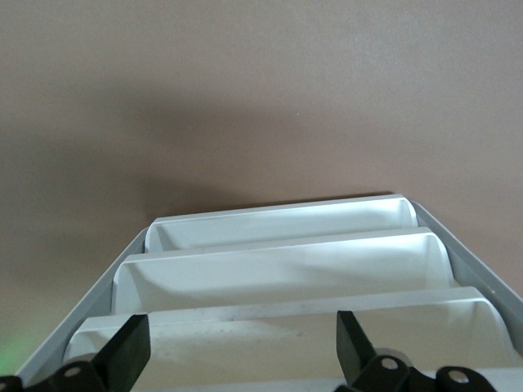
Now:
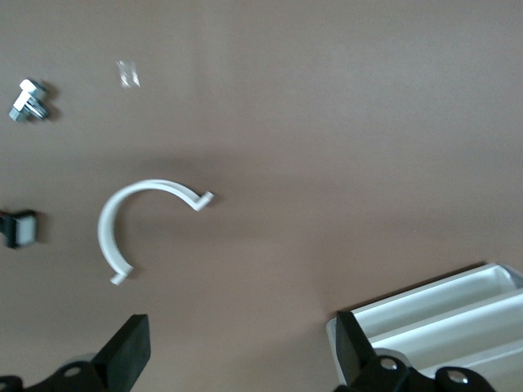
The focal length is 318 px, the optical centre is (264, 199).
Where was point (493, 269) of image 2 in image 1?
[396, 202]
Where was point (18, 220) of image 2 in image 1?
out of view
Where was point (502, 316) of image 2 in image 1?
[375, 261]
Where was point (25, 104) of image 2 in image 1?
out of view
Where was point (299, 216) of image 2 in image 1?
[111, 35]
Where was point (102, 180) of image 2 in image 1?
out of view
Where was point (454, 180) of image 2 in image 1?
[378, 37]
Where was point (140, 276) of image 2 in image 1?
out of view
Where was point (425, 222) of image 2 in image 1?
[316, 102]
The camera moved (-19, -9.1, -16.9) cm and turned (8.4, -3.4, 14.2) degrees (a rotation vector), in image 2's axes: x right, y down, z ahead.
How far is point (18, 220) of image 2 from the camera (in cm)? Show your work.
Same point in image 1: out of view, so can't triangulate
Estimated depth ≈ 43.0 cm
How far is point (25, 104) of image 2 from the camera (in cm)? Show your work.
Same point in image 1: out of view, so can't triangulate
Estimated depth ≈ 40.7 cm
